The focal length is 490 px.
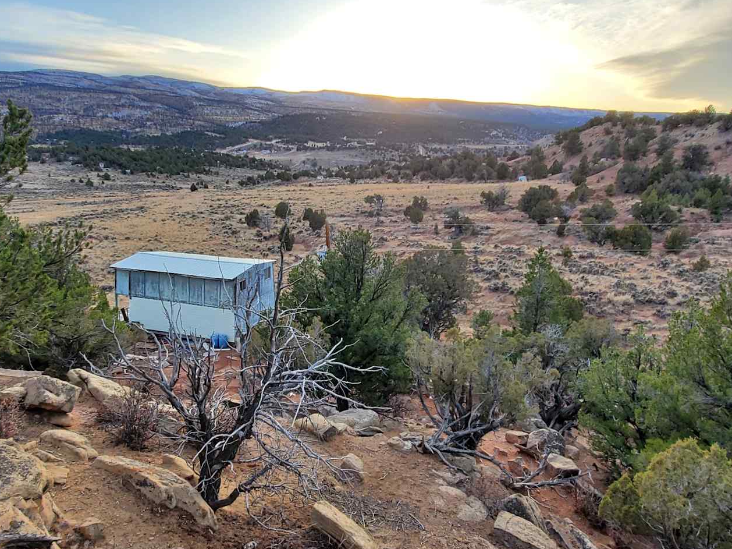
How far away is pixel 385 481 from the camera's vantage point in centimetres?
711

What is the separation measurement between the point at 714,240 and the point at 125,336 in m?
31.9

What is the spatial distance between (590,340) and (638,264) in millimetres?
16607

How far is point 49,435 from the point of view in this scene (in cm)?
578

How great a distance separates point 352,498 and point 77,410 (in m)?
4.62

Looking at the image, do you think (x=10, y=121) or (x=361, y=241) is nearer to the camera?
(x=10, y=121)

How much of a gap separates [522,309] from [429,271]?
15.1 ft

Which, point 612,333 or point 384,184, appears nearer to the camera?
point 612,333

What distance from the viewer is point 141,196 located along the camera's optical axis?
49.8 meters

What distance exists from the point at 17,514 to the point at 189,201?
46056mm

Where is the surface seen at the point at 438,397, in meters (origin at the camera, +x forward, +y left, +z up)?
(9.22, -1.37, -2.34)

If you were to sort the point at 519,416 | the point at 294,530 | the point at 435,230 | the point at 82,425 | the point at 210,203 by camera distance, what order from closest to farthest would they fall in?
the point at 294,530
the point at 82,425
the point at 519,416
the point at 435,230
the point at 210,203

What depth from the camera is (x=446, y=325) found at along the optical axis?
19.7 m

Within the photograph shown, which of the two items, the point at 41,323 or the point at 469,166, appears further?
the point at 469,166

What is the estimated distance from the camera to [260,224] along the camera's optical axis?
119ft

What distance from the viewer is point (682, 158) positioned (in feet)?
149

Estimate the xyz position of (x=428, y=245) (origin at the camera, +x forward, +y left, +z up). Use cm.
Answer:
(3064, -394, 180)

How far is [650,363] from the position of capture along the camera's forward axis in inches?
401

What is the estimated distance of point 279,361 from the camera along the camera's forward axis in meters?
5.06

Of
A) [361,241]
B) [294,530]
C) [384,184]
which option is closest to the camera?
[294,530]

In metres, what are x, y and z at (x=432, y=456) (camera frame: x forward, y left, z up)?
(8.23, -1.13, -3.07)

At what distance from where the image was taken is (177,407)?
15.3ft

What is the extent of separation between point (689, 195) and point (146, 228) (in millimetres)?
40562
